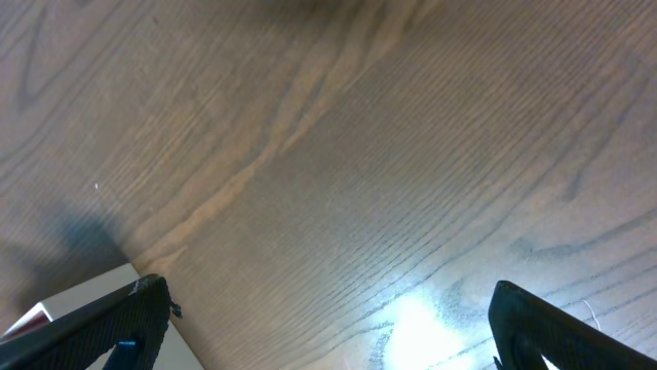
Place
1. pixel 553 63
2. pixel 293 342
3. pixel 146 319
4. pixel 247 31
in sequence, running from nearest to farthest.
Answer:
pixel 146 319 → pixel 553 63 → pixel 247 31 → pixel 293 342

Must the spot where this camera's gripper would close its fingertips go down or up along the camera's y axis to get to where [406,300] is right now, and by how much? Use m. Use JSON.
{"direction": "down", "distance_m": 0.067}

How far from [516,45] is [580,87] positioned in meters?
0.05

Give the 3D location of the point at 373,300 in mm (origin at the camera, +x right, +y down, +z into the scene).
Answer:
(42, 104, 296)

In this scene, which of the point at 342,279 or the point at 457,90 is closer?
the point at 457,90

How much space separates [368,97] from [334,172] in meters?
0.07

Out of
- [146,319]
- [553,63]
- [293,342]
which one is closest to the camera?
[146,319]

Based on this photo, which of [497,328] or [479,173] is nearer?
[497,328]

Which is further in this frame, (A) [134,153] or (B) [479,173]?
(A) [134,153]

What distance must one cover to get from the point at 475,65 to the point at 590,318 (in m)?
0.21

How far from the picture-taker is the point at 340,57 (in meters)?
0.28

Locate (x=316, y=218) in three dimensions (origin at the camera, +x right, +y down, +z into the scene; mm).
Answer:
(-8, 31, 300)

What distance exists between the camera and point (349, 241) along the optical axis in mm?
295

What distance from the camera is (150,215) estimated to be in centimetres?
34.3

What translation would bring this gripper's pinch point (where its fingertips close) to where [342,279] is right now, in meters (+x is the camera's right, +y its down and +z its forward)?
(0.015, 0.051, 0.206)

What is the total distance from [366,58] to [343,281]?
19.4cm

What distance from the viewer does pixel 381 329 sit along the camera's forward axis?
11.72 inches

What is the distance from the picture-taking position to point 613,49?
0.760ft

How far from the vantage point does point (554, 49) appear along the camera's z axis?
0.787 ft

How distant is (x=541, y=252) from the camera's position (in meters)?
0.26

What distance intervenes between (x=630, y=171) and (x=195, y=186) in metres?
0.36

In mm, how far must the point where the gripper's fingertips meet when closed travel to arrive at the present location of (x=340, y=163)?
201

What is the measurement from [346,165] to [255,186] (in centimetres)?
8.8

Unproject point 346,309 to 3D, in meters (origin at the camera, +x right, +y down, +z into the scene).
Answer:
(0.019, 0.115, 0.304)

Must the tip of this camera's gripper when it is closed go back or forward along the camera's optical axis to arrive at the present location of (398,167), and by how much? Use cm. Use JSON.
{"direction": "forward", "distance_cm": 18.2}

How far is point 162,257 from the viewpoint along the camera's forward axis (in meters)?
0.35

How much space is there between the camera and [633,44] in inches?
8.99
